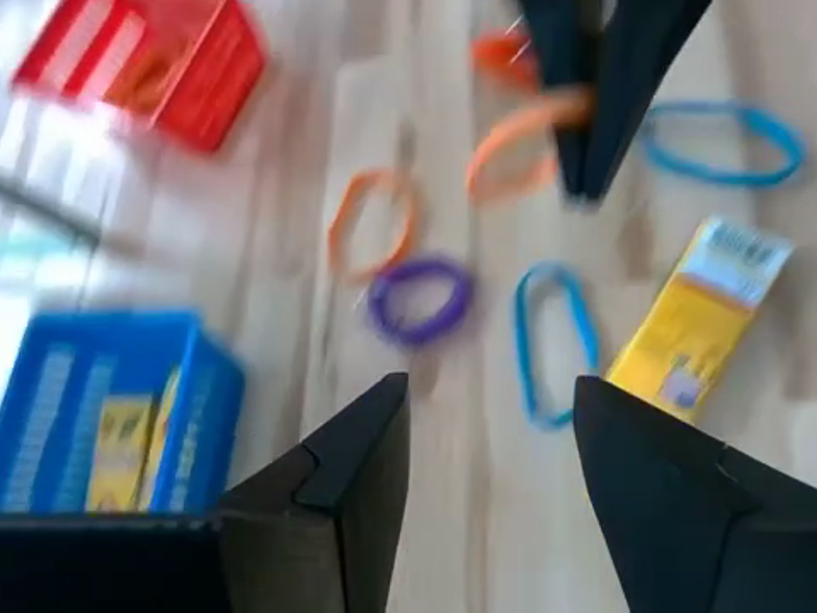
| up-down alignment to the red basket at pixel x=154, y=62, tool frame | up: 9.0 centimetres |
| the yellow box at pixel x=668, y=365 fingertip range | 14.2 centimetres |
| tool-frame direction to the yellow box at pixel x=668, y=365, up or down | down |
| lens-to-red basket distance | 40.3 centimetres |
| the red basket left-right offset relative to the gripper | left: 22.2 centimetres |
